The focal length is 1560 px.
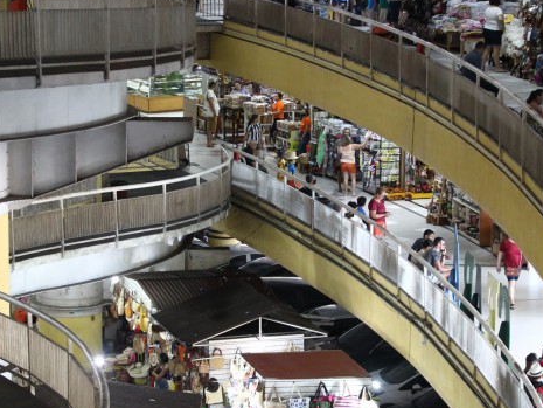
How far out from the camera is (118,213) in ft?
87.7

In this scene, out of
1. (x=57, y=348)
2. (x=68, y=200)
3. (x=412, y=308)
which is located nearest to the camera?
(x=57, y=348)

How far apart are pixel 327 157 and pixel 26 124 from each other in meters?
18.4

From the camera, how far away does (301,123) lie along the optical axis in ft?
125

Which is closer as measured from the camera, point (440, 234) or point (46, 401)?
point (46, 401)

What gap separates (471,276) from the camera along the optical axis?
24.7m

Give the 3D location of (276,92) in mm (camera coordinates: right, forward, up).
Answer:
(125, 41829, 2982)

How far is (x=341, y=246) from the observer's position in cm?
2691

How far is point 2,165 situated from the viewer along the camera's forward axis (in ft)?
65.4

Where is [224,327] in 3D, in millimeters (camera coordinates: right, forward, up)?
(-762, 25362, -2020)

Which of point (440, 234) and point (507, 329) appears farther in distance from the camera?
point (440, 234)

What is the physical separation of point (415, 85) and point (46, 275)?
6.97 meters

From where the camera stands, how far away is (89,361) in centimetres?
1360

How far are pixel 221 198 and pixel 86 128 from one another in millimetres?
9678

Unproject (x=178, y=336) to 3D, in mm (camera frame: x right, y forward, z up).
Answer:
(-1542, 25654, -2178)

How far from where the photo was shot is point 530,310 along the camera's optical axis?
85.5 ft

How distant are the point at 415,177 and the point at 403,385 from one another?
810 centimetres

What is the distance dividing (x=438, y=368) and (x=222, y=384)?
13.5ft

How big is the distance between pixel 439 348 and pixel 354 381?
1.54 meters

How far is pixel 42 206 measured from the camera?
27262mm

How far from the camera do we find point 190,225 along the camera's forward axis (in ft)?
93.0

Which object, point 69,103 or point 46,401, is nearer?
point 46,401

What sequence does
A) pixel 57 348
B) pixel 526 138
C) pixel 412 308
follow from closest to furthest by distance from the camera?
pixel 57 348 → pixel 526 138 → pixel 412 308
